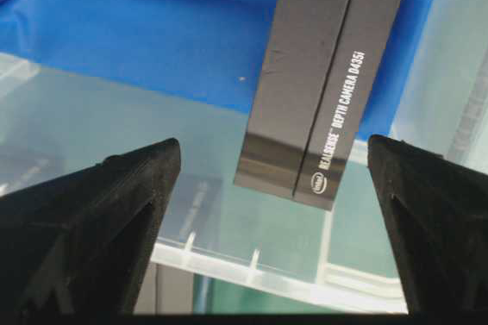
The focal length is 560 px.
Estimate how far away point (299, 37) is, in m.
0.250
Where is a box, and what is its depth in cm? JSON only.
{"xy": [332, 57], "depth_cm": 25.1}
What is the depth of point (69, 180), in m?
0.117
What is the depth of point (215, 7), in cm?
33.4
